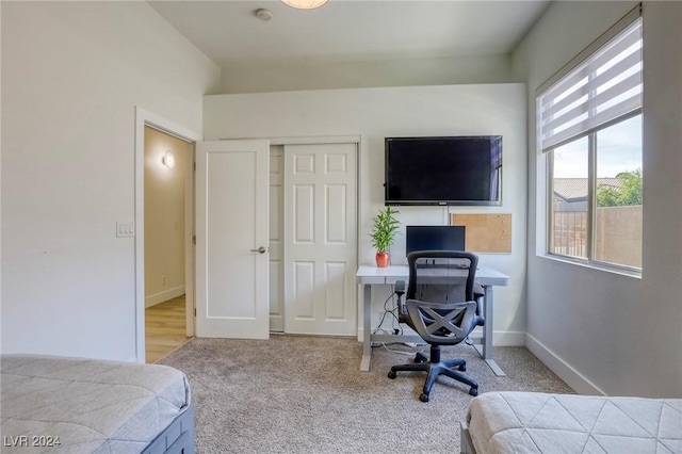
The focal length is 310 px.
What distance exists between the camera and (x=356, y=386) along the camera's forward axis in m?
2.28

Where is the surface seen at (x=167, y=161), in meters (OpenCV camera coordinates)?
(-2.58, -0.98, 4.56)

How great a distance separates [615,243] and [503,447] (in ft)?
5.69

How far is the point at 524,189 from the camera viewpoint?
2.98 m

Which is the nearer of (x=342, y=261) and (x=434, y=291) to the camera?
(x=434, y=291)

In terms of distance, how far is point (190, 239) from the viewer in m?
3.29

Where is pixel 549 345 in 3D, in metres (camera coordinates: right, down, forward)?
(1.75, 1.00, 2.57)

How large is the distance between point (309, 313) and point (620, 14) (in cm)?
329

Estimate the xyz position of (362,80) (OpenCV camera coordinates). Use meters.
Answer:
(0.25, -1.66, 3.46)

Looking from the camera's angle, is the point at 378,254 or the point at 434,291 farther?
the point at 378,254

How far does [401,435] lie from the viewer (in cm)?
175

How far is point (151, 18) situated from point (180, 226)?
319 centimetres

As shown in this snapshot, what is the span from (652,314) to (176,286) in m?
5.38

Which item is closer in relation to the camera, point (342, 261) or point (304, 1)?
point (304, 1)

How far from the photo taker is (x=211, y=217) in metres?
3.22

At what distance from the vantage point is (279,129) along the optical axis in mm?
3246

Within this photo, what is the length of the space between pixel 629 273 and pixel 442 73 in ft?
8.54

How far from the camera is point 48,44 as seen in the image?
178cm

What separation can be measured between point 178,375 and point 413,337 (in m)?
1.99

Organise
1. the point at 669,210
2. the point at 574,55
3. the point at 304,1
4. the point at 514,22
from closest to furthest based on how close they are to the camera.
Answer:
the point at 669,210 < the point at 304,1 < the point at 574,55 < the point at 514,22

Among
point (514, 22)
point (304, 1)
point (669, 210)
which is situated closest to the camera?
point (669, 210)

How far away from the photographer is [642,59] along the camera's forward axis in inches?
66.1

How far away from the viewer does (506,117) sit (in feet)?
9.84
